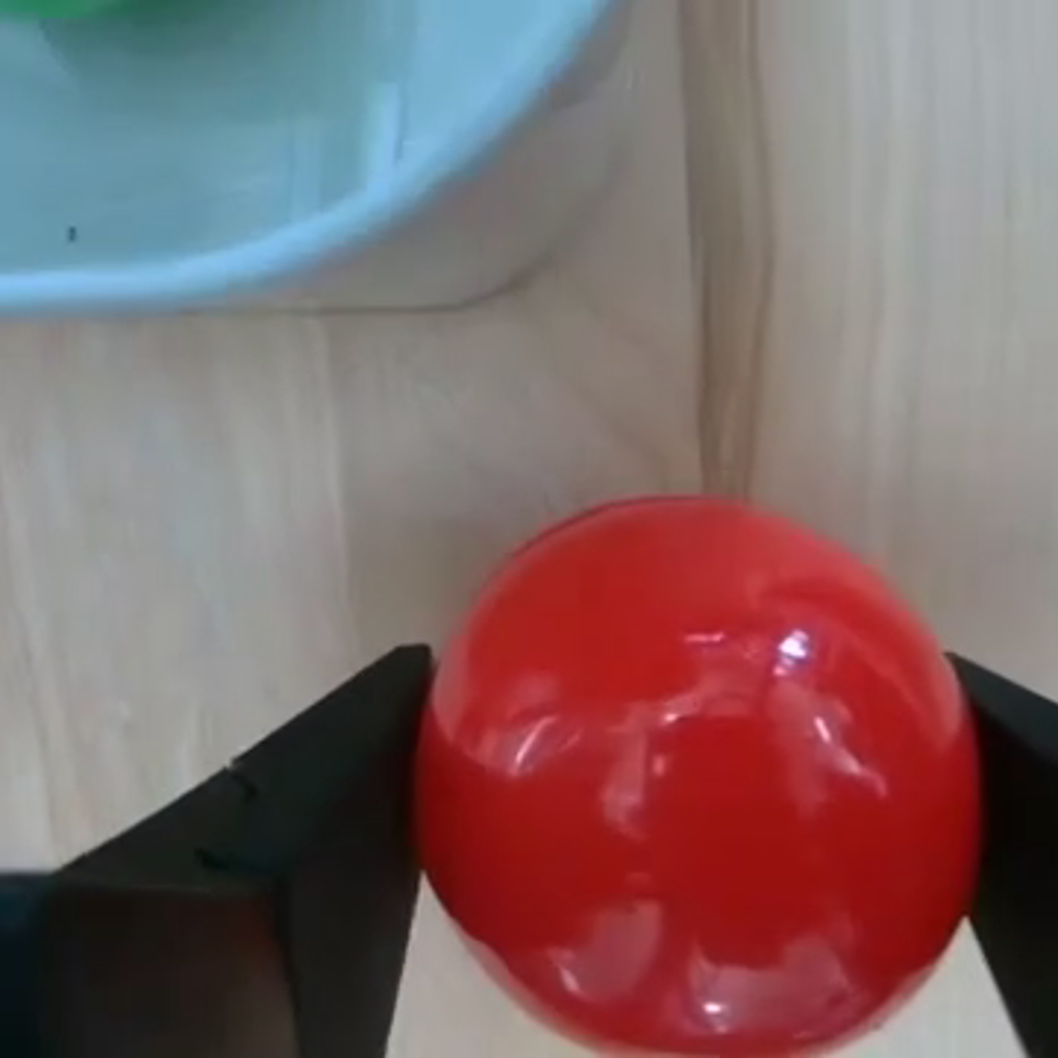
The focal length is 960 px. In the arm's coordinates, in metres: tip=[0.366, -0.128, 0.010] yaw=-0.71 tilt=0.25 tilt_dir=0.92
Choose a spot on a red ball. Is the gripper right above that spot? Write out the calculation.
Red ball: pixel (689, 771)
Spot straight below the gripper: (698, 704)
Error right in the picture ≈ -0.003 m
Error up in the picture ≈ 0.003 m
Picture right, in the arm's axes = (cos(yaw), sin(yaw)) = (cos(-0.71), sin(-0.71)) = (0.758, -0.652)
Picture up, in the arm's axes = (-sin(yaw), cos(yaw)) = (0.652, 0.758)
Move = error right × picture right + error up × picture up = -0.003 × (0.758, -0.652) + 0.003 × (0.652, 0.758) = (0.000, 0.004) m
Goal = tip + move = (0.366, -0.128) + (0.000, 0.004) = (0.366, -0.124) m
Length of the move = √(0.000² + 0.004²) = 0.004 m
Lined up (within 0.02 m)? 0.004 < 0.02, so yes
